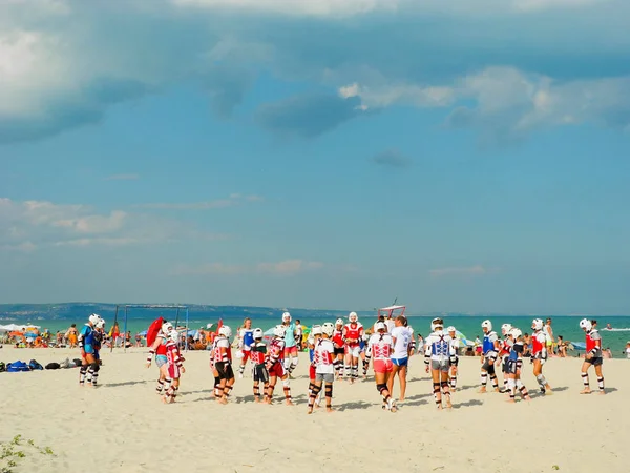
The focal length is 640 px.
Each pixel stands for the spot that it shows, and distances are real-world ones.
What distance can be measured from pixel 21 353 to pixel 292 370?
2255 centimetres

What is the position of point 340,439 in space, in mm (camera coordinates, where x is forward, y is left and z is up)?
(12383, -501, -3956)

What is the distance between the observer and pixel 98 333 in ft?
64.4

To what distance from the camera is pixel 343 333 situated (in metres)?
21.2

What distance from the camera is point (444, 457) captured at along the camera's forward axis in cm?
1111

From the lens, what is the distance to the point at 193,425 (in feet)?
44.9

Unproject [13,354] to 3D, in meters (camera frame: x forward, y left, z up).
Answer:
(37.38, 17.74, -6.94)

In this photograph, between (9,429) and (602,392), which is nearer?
(9,429)

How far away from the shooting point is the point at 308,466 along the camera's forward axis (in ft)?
34.1

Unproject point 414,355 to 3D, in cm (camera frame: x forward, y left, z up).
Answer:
(3844, -600, -720)

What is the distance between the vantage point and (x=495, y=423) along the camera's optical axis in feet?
46.8

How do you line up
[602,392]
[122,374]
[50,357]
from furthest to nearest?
[50,357], [122,374], [602,392]

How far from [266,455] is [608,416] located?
890 centimetres

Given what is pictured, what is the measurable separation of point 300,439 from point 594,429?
6.41 meters

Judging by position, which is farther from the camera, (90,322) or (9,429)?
(90,322)

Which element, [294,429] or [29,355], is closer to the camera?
[294,429]

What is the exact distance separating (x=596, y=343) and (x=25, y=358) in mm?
28674

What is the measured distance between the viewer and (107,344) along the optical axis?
4684 centimetres

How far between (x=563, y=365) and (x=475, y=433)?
61.2 ft

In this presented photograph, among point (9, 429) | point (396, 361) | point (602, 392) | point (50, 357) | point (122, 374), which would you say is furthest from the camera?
point (50, 357)

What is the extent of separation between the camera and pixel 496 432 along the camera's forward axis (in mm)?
13203

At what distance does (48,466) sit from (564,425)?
1055 centimetres

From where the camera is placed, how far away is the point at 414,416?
1495 centimetres
